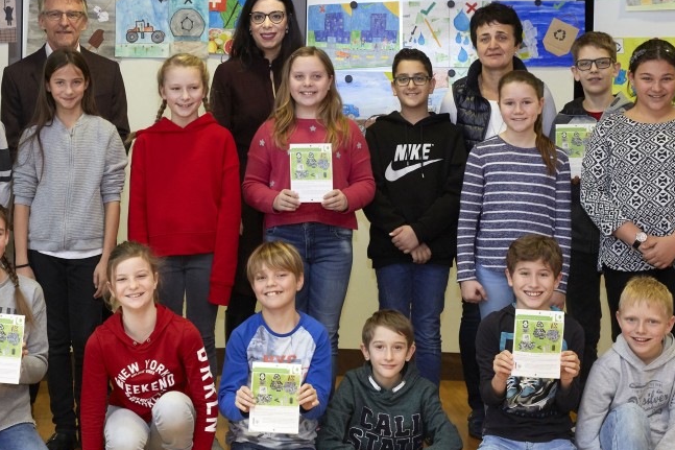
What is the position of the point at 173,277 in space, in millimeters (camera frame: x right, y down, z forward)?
(-580, 185, 3799)

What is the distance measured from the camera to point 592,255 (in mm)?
4320

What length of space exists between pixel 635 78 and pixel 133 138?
6.03 feet

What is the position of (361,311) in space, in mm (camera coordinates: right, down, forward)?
(115, 422, 5291)

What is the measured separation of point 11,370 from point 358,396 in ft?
3.45

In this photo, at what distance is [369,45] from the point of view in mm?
5009

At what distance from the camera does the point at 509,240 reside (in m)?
3.77

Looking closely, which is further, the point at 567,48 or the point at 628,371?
the point at 567,48

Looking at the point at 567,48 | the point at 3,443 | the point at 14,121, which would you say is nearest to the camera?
the point at 3,443

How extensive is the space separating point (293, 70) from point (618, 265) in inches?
52.5

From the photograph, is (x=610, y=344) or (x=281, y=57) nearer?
(x=281, y=57)

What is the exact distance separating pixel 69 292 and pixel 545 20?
259 cm

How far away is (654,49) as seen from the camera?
3.79m

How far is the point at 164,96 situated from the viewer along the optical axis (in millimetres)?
3782

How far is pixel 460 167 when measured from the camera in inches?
158

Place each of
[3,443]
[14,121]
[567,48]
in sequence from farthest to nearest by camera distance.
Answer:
[567,48] → [14,121] → [3,443]

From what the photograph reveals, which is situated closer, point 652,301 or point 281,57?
point 652,301

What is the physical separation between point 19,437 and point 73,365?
70 cm

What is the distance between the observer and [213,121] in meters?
3.83

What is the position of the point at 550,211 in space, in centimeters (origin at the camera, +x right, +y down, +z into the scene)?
(74, -5, 382)

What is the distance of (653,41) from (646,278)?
88 centimetres

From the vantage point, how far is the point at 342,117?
3858mm

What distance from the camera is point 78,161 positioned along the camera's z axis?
12.3ft
